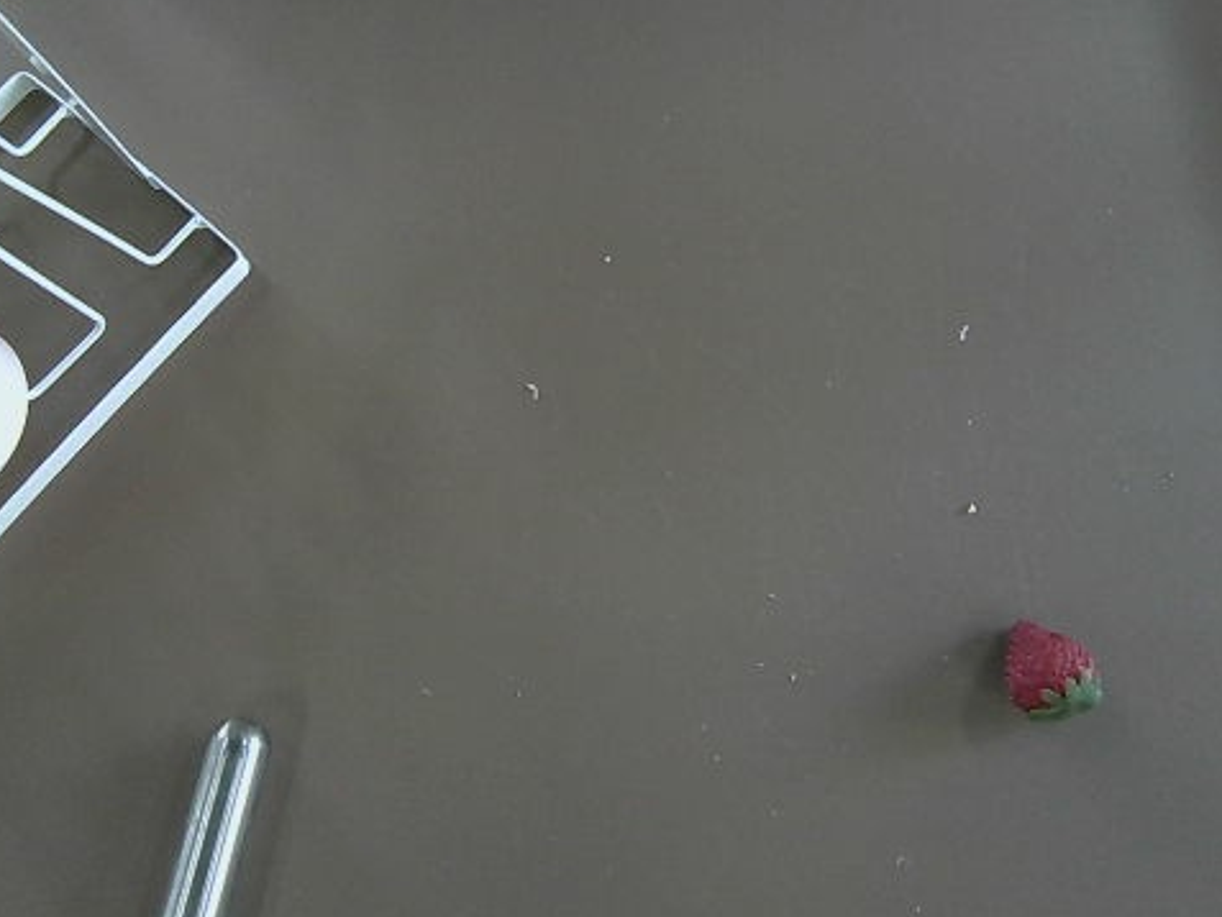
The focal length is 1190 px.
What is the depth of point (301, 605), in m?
0.463
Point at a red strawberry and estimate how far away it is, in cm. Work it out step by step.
Pixel: (1054, 682)
Edge pixels: (1052, 631), (1052, 718)
Apparent span = 718 − 631 = 87 px
True span ≈ 3.1 cm
Depth = focal length × true span / apparent span = 1190 × 3.1 / 87 = 42.4 cm
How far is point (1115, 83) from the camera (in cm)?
50.9
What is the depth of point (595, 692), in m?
0.453
